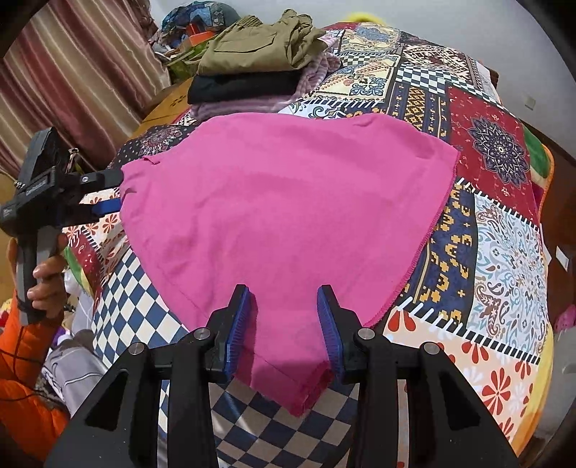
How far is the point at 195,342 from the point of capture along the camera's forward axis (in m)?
0.069

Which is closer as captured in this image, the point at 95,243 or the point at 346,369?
the point at 346,369

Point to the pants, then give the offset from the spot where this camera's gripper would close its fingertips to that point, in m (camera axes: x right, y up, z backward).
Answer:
[281,202], offset (-0.001, 0.061, -0.021)

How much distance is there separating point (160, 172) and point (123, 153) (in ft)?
1.037

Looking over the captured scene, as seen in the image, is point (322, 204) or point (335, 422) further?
point (322, 204)

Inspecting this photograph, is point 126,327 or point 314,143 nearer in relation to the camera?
point 126,327

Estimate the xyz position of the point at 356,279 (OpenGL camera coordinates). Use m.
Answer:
(0.043, -0.023, -0.122)

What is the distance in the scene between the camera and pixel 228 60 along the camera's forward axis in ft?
0.934

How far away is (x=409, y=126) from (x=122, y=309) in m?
0.315

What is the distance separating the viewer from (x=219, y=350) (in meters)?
0.069

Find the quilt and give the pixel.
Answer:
(504, 234)

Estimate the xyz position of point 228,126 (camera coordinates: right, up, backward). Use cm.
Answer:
(-5.8, 12.1, -21.4)

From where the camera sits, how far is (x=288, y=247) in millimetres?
134

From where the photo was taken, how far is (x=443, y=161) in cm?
16.2

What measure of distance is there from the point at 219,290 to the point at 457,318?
0.548 ft

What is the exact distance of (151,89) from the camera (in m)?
1.231

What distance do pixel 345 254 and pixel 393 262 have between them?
0.032 meters

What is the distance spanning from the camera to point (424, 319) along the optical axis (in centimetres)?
12.0

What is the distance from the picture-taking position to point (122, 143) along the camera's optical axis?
48.46 inches
